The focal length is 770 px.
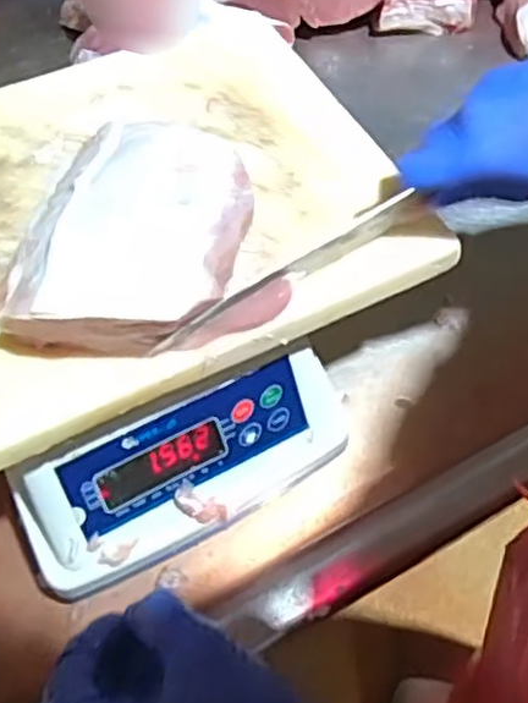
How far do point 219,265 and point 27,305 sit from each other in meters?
0.11

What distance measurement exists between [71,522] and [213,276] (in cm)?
19.6

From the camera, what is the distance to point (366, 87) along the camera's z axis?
33.66 inches

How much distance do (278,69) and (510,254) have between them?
27.5 centimetres

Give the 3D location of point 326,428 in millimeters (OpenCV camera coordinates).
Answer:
(50, 58, 626)

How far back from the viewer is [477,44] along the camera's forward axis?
0.88 meters

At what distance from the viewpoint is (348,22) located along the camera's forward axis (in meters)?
0.88

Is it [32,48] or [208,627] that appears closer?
[208,627]

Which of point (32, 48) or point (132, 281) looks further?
point (32, 48)

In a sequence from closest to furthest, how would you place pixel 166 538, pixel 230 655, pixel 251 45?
1. pixel 230 655
2. pixel 166 538
3. pixel 251 45

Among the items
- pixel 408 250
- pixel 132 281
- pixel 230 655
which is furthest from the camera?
pixel 408 250

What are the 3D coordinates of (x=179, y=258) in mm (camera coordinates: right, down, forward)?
(-48, -53, 431)

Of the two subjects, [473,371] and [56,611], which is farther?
[473,371]

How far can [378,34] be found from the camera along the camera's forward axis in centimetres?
88.6

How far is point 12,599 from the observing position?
56.4 cm

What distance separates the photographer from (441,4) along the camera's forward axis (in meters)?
0.85

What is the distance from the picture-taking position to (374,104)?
33.14 inches

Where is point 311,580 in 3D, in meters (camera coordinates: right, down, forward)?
(0.032, 0.150, 0.552)

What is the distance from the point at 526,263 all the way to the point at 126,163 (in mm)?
397

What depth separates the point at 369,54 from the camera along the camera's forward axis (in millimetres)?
881

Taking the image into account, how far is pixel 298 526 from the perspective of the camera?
595 mm

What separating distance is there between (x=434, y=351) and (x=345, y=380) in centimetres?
8.0

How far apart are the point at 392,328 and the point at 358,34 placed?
0.41 meters
